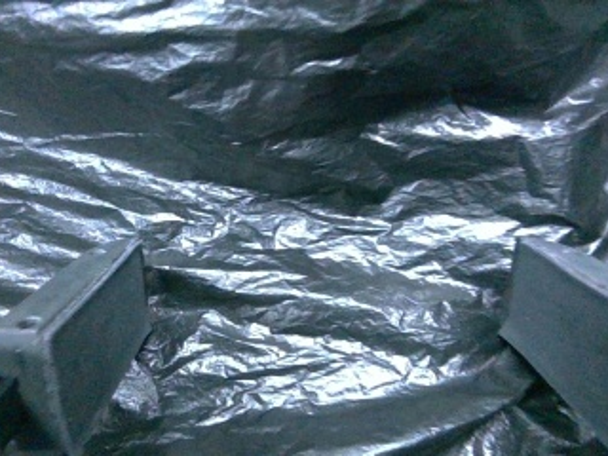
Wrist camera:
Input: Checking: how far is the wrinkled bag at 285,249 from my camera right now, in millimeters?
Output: 105 mm
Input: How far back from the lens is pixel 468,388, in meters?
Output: 0.094 m
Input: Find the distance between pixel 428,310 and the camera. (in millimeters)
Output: 101 mm
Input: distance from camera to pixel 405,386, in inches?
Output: 3.8 in
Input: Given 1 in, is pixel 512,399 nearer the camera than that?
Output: Nope
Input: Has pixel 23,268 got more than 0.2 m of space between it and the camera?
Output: Nope
